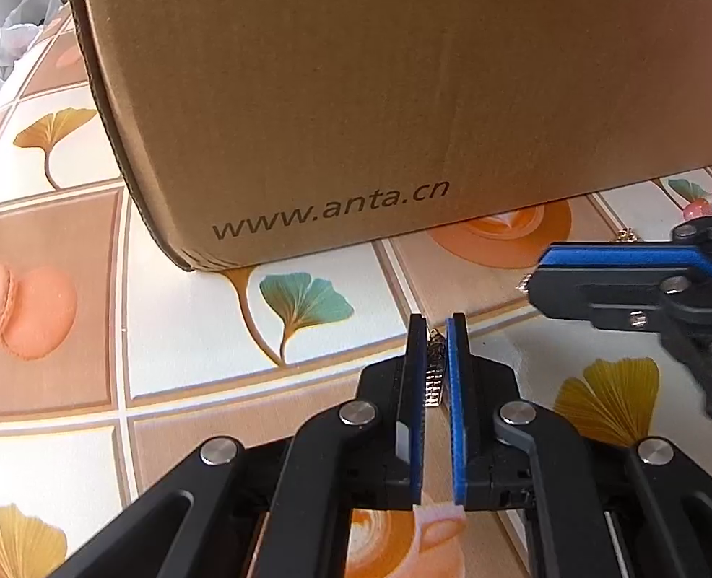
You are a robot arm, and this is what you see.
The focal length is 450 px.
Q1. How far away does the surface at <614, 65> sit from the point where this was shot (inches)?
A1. The surface at <614, 65> sits about 4.2 in away.

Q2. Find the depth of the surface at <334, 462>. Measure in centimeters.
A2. That's 7.3 cm.

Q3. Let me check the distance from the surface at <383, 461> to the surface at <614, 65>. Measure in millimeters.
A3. I'd say 129 mm.

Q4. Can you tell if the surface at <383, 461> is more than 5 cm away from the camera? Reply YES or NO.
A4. YES

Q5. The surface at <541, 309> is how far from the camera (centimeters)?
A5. Around 12.1 cm.

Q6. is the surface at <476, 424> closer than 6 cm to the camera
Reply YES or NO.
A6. NO

